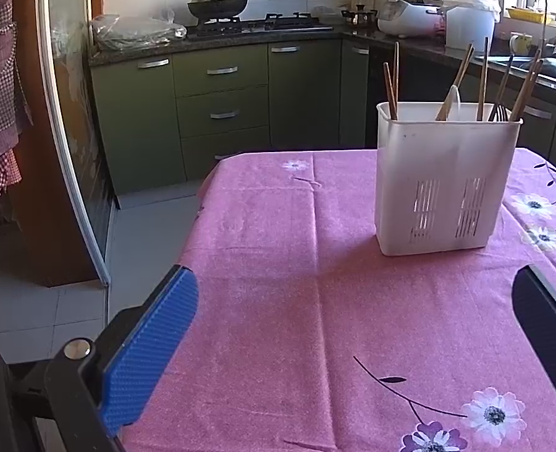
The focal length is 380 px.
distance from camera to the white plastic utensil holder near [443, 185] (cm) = 35
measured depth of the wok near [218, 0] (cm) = 163
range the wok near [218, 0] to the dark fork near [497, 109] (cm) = 171
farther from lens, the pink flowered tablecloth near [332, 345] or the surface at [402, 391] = pink flowered tablecloth near [332, 345]
